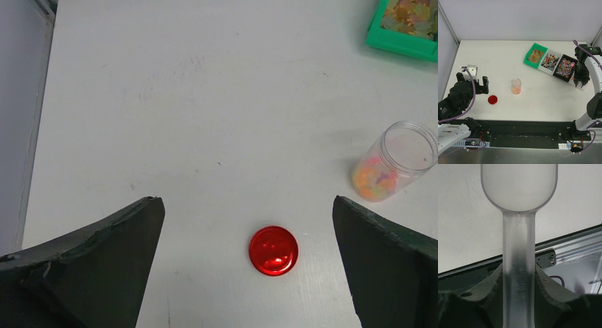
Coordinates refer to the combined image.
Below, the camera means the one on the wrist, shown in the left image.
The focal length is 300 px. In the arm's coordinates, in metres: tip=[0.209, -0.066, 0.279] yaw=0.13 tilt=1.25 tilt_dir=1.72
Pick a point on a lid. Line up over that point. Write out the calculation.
Lid: pixel (273, 249)
Spot straight below the gripper: (255, 251)
Offset right in the picture ~ 0.024 m
Offset up in the picture ~ 0.003 m
Picture right, in the arm's axes = (cos(yaw), sin(yaw)) = (cos(0.13), sin(0.13)) = (0.992, 0.130)
Picture up, in the arm's axes = (-sin(yaw), cos(yaw)) = (-0.130, 0.992)
Move = offset right * picture right + offset up * picture up = 0.024 * (0.992, 0.130) + 0.003 * (-0.130, 0.992) = (0.023, 0.006) m
Goal = tip + move = (0.209, -0.066) + (0.023, 0.006) = (0.232, -0.060) m
Distance to move = sqrt(0.023**2 + 0.006**2) = 0.024 m
Lined up to begin with (within 0.02 m)? 0.024 >= 0.02, so no
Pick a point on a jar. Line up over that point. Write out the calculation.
Jar: pixel (396, 160)
Spot straight below the gripper: (255, 251)
Offset right in the picture ~ 0.152 m
Offset up in the picture ~ 0.085 m
Picture right, in the arm's axes = (cos(yaw), sin(yaw)) = (cos(0.13), sin(0.13)) = (0.992, 0.130)
Picture up, in the arm's axes = (-sin(yaw), cos(yaw)) = (-0.130, 0.992)
Move = offset right * picture right + offset up * picture up = 0.152 * (0.992, 0.130) + 0.085 * (-0.130, 0.992) = (0.140, 0.104) m
Goal = tip + move = (0.209, -0.066) + (0.140, 0.104) = (0.349, 0.038) m
Distance to move = sqrt(0.140**2 + 0.104**2) = 0.174 m
Lined up to begin with (within 0.02 m)? 0.174 >= 0.02, so no
